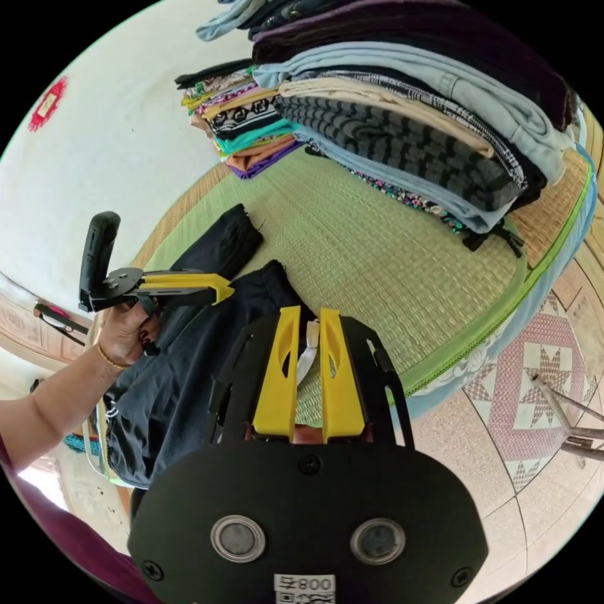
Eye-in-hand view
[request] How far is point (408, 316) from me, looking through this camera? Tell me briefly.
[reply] That's 8.4 inches.
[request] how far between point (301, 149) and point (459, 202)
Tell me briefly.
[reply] 21.6 inches or so.
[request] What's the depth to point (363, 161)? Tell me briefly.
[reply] I'd say 10.8 inches.
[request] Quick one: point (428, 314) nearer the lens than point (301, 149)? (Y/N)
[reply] Y
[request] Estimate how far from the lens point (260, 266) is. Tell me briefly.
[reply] 14.5 inches from the camera.
